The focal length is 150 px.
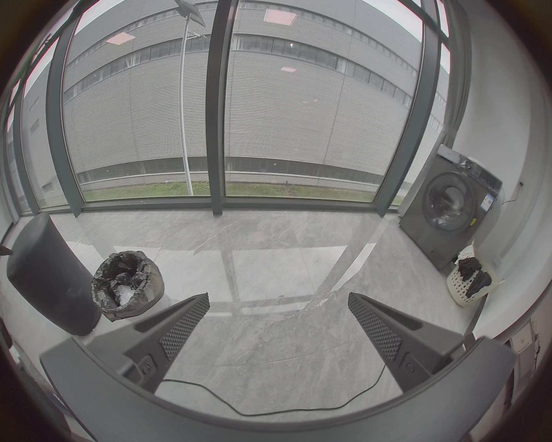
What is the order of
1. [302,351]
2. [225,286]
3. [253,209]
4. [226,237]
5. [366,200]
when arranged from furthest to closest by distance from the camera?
[366,200], [253,209], [226,237], [225,286], [302,351]

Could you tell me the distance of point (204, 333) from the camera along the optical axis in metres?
0.437

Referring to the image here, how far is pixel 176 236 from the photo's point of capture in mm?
776

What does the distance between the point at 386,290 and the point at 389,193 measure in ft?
3.148

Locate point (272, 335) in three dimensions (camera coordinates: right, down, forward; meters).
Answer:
(-0.009, 0.425, 0.472)

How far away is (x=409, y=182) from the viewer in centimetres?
118.7

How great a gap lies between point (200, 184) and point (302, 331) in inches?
42.27

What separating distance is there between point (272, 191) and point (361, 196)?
2.885 ft

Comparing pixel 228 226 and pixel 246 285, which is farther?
pixel 228 226

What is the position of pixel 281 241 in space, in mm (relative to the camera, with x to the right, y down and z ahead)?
(39, 114, 862)

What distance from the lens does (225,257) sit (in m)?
0.726

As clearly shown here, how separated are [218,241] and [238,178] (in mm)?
457

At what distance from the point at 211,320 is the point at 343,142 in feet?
4.248

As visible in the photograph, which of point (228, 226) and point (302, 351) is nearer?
point (302, 351)

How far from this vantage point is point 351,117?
81.4cm

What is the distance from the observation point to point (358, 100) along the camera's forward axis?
73.9 centimetres

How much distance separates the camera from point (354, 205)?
4.132 ft

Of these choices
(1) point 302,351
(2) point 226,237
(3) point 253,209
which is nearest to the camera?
(1) point 302,351

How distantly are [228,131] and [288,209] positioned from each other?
27.06 inches

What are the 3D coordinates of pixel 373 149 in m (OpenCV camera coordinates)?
(0.804, -0.590, 1.001)

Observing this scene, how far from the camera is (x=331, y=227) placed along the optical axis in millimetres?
1030

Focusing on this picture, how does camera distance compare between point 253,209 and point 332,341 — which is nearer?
point 332,341

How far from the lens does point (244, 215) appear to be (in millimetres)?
1009
